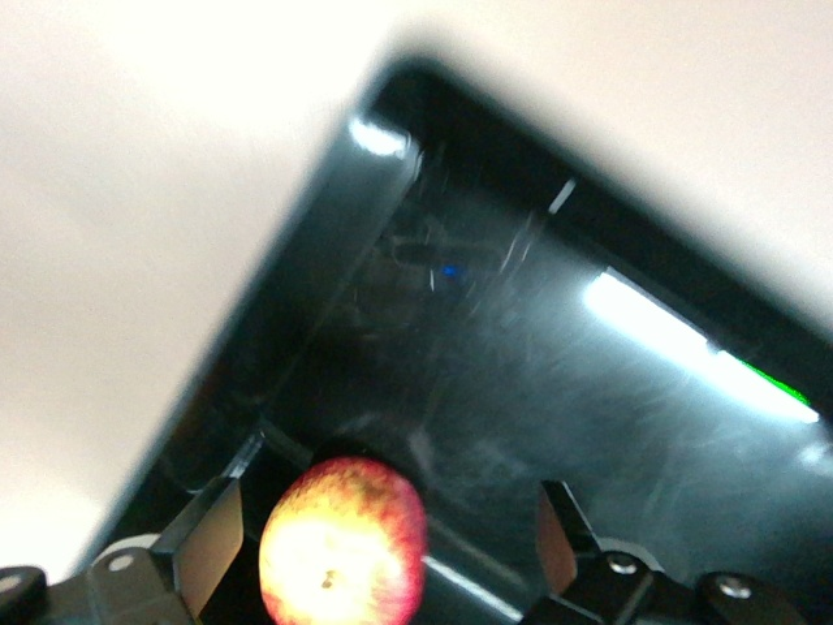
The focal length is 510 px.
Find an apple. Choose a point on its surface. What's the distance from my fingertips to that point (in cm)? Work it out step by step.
Where the fingertips would meet: at (389, 508), depth ≈ 16.4 cm
Apple: at (342, 541), depth ≈ 15.8 cm
Ahead = object depth − fingertip depth = 15.8 − 16.4 = -0.6 cm
Right of the fingertips ≈ -1.4 cm
Down from the fingertips ≈ 0.8 cm
Total distance = √(ahead² + right² + down²) = √((-0.6)² + (-1.4)² + 0.8²) = 1.7 cm
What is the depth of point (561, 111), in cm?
23.3
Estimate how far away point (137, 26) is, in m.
0.244
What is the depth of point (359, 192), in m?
0.219
